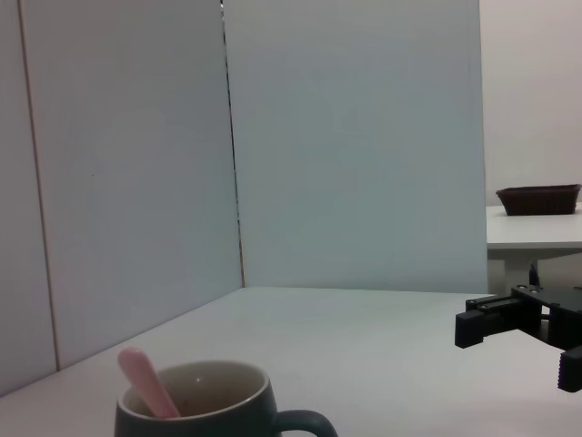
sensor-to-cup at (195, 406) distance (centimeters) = 32
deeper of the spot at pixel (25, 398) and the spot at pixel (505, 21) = spot at pixel (505, 21)
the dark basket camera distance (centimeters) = 211
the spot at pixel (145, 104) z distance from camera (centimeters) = 71
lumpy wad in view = no
